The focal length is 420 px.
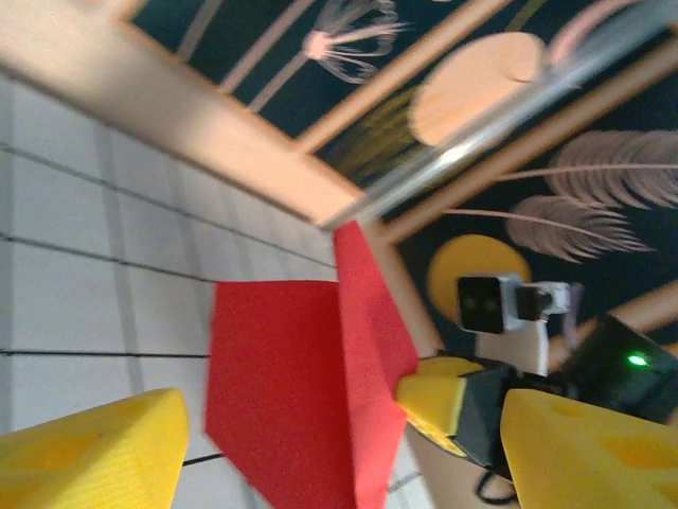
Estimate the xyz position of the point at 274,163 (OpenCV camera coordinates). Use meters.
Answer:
(-0.108, -0.161, 0.727)

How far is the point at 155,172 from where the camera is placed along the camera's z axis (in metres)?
0.541

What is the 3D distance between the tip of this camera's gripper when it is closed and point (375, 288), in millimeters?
152

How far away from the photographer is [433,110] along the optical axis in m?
0.769

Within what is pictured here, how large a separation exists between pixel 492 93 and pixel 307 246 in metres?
0.456

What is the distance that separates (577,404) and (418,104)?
72.9cm

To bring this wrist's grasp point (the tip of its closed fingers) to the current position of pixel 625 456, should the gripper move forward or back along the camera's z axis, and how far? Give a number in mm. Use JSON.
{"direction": "back", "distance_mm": 22}

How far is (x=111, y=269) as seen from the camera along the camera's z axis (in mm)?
406

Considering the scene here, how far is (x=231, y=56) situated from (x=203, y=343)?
1.168ft

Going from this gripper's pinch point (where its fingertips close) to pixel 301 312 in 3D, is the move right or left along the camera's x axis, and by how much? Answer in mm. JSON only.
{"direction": "left", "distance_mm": 25}

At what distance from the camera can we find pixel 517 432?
8.8 cm

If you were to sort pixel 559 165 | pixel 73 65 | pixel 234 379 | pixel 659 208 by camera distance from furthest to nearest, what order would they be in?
pixel 559 165, pixel 659 208, pixel 73 65, pixel 234 379

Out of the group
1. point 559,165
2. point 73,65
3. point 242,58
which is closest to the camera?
point 73,65

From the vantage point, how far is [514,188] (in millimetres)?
799

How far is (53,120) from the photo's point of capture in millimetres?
443

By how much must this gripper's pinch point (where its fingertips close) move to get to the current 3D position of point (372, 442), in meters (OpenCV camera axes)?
(0.019, 0.072, 0.145)

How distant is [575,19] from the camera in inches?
27.81

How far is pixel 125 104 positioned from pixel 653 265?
2.652 feet

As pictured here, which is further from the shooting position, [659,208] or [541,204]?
[541,204]

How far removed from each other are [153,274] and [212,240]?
0.129 meters

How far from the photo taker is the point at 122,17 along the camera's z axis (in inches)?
17.46

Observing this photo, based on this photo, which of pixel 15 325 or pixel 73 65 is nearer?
pixel 15 325

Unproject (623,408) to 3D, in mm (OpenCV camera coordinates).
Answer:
(196, 104, 284)

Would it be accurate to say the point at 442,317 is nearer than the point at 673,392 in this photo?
No

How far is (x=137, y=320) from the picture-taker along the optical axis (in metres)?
0.399

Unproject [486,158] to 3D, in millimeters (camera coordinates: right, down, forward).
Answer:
(300, -197, 837)

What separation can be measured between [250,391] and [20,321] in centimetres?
19.2
